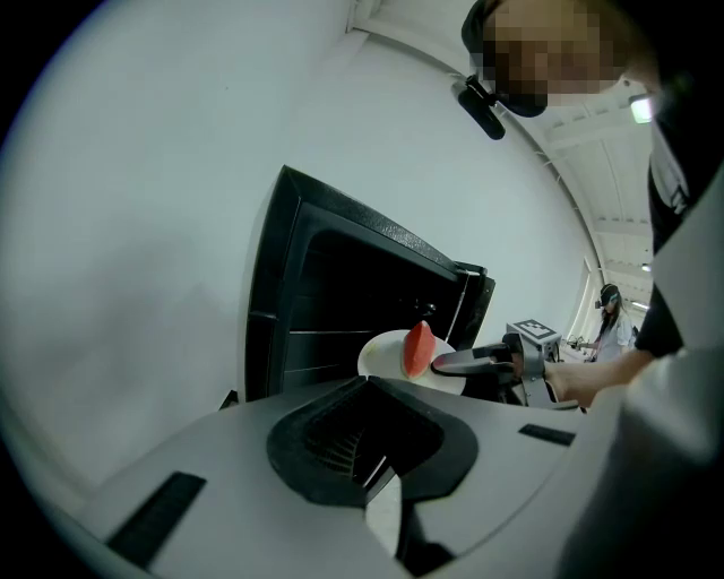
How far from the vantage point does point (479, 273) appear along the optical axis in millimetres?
313

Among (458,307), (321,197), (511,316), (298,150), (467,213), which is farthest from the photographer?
(511,316)

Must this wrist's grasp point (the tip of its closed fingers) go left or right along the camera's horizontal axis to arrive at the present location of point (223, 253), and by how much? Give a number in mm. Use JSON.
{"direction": "left", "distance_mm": 555}

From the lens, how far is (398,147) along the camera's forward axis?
84.7 cm

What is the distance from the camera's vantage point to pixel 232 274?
60.1 centimetres

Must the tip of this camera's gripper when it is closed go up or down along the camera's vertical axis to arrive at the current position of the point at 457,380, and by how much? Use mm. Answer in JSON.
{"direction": "down", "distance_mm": 73}

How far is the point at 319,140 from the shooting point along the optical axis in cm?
74.2

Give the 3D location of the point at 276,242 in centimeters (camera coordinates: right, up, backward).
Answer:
(-6.8, 3.9, -12.5)

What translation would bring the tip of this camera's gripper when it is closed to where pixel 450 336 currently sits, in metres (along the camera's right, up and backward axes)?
(0.183, -0.044, -0.232)

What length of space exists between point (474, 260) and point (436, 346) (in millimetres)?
1154

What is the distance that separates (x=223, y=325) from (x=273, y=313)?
0.725 meters

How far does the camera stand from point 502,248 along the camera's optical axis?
3.770ft

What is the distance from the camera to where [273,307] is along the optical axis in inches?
5.28

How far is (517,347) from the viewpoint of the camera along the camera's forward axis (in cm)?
18.4

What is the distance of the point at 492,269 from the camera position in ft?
3.815

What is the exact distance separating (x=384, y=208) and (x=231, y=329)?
0.995 metres

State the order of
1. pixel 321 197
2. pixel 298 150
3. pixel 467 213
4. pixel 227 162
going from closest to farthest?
1. pixel 321 197
2. pixel 227 162
3. pixel 298 150
4. pixel 467 213

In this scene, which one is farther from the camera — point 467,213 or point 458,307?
point 467,213

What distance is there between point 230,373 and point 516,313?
2265 mm

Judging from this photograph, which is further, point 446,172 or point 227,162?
point 446,172

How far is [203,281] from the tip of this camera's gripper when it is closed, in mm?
699

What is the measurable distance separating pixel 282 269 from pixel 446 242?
113.6 cm

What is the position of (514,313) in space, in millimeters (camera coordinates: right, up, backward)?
(1444, -211, -1318)

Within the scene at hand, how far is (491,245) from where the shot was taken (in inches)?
44.07

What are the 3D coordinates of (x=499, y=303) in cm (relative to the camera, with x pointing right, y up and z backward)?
(117.3, -10.3, -124.4)

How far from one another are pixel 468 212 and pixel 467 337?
1.094m

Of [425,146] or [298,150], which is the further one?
[425,146]
